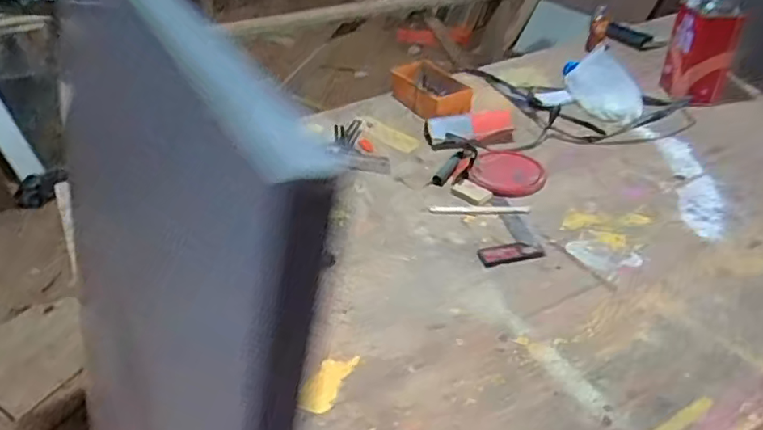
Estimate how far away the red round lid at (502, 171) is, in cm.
128.5
